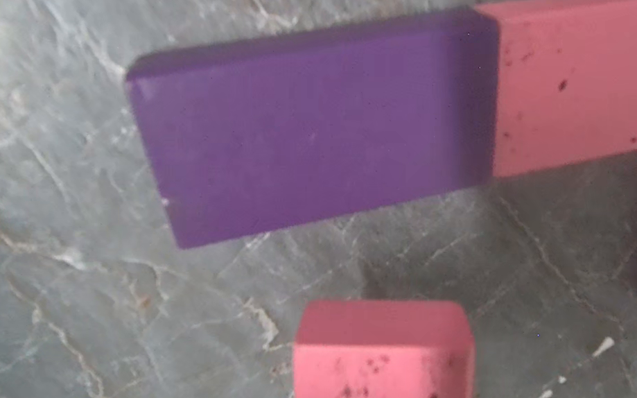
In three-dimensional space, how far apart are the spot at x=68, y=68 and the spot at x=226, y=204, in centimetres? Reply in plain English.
I'd say 3.4 cm.
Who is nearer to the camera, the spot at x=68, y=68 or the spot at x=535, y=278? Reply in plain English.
The spot at x=68, y=68, I think.
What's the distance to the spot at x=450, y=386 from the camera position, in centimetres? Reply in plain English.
Close to 6.9 cm.
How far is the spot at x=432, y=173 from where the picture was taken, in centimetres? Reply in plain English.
That's 8.5 cm.
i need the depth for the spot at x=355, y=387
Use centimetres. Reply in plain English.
Looks like 7.2 cm.
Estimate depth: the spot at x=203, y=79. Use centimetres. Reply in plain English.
About 7.4 cm from the camera.
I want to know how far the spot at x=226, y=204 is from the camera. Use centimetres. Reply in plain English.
Depth: 8.3 cm.
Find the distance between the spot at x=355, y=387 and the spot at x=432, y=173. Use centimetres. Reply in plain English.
Straight line: 3.8 cm.
